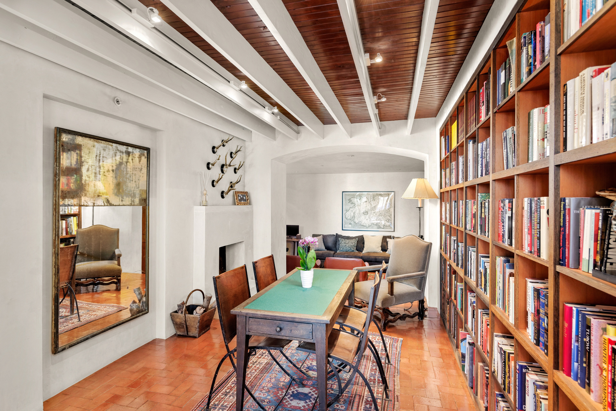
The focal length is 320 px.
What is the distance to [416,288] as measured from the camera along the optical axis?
3.91 metres

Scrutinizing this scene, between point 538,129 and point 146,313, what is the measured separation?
3.68m

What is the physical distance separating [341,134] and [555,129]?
378 cm

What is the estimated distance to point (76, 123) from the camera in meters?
2.60

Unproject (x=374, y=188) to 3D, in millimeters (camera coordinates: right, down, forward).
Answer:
(1920, -485, 9281)

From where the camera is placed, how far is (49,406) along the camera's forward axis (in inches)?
90.6

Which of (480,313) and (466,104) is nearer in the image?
(480,313)

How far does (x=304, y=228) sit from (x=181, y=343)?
21.5 ft

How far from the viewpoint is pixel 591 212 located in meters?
1.04

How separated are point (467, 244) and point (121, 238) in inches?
124

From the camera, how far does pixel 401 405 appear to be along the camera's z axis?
234 centimetres

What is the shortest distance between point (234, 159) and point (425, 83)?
117 inches

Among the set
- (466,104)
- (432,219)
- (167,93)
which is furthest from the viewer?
(432,219)

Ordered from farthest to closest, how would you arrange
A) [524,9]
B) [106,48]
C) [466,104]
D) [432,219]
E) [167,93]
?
[432,219] → [167,93] → [466,104] → [106,48] → [524,9]

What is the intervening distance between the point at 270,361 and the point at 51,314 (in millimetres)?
1801

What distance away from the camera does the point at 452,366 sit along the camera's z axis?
292 cm

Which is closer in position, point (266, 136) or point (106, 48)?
point (106, 48)

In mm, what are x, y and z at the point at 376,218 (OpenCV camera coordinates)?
(1981, 385, 9234)

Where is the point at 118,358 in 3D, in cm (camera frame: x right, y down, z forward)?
(-181, 146, 306)

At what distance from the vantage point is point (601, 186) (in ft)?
3.84

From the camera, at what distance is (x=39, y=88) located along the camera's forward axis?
7.31 ft

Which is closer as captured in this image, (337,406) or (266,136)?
(337,406)

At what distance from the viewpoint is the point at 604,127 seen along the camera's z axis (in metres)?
0.97
